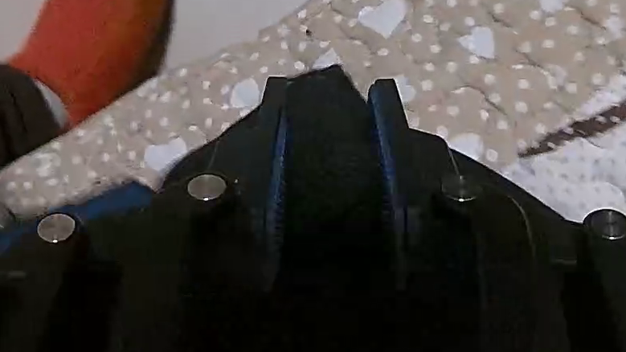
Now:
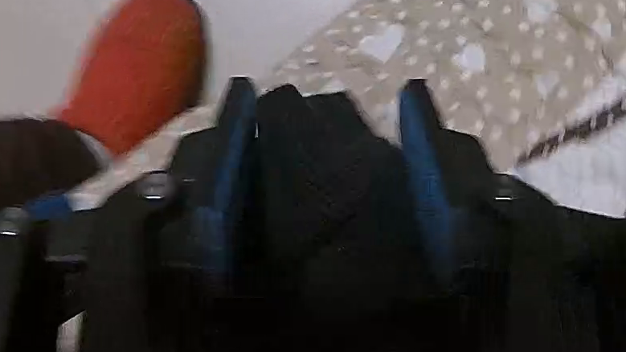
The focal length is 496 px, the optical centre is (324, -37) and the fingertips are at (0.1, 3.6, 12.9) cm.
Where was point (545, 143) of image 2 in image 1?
[551, 137]
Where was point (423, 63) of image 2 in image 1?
[427, 42]
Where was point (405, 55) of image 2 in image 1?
[408, 31]
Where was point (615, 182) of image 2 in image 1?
[613, 183]
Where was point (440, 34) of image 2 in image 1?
[447, 13]
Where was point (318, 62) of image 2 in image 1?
[311, 30]
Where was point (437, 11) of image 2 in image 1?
out of view
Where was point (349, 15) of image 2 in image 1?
out of view
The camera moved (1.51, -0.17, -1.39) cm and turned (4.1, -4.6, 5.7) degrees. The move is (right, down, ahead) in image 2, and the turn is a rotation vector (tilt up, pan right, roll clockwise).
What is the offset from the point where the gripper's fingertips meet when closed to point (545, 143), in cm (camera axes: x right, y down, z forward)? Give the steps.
In image 1: (551, 137)
Lens distortion: large, but it mostly cancels out here
Corrected for the turn = (551, 137) rotated by (-4.1, 4.6, -5.7) degrees = (628, 159)
Shift in x = 628 − 545 = 83 px
Pixels from centre = 628 − 324 = 304 px
Depth = (focal length × move right − pixels from centre × move ahead) ÷ shift = (496 × 1.51 − 304 × (-1.39)) ÷ 83 = (748.96 − (-422.56)) ÷ 83 = 1171.52 ÷ 83 = 14.1 cm
Right of the camera ≈ 7.1 cm
Down from the camera ≈ 5.8 cm
Offset = (right, down, depth) − fingertips = (7.1, 5.8, 14.1) − (0.1, 3.6, 12.9) = (7.0, 2.2, 1.2) cm
Would the fingertips close on that exact spot? no
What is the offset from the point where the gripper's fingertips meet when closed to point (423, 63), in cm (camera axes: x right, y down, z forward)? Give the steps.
In image 1: (427, 42)
Lens distortion: small
Corrected for the turn = (427, 42) rotated by (-4.1, 4.6, -5.7) degrees = (480, 68)
Shift in x = 480 − 423 = 57 px
Pixels from centre = 480 − 324 = 156 px
Depth = (focal length × move right − pixels from centre × move ahead) ÷ shift = (496 × 1.51 − 156 × (-1.39)) ÷ 57 = (748.96 − (-216.84)) ÷ 57 = 965.8 ÷ 57 = 16.9 cm
Right of the camera = (x − centre x) × depth ÷ focal length = (423 − 324) × 16.9 ÷ 496 = 3.4 cm
Down from the camera = (y − centre y) × depth ÷ focal length = (63 − (-37)) × 16.9 ÷ 496 = 3.4 cm
Offset = (right, down, depth) − fingertips = (3.4, 3.4, 16.9) − (0.1, 3.6, 12.9) = (3.3, -0.2, 4.0) cm
Would the fingertips close on that exact spot? no
